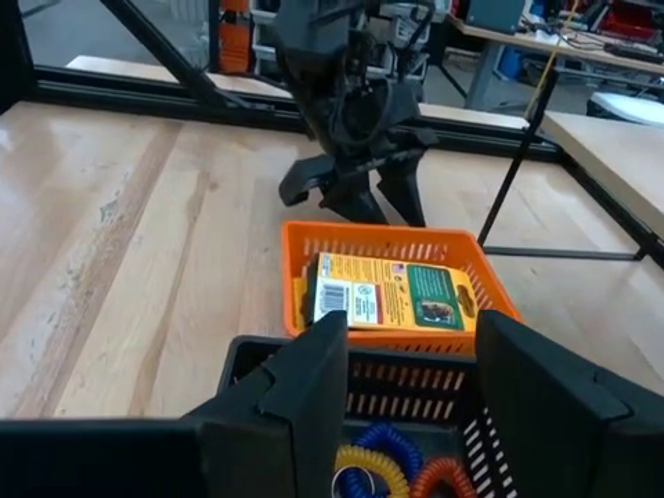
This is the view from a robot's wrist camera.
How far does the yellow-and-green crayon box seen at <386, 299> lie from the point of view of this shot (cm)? 29.9cm
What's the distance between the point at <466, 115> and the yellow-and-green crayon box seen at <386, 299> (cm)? 54.5cm
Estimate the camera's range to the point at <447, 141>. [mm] 627mm
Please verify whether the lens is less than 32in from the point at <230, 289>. yes
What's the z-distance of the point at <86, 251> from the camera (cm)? 36.8cm
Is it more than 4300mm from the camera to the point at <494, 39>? no
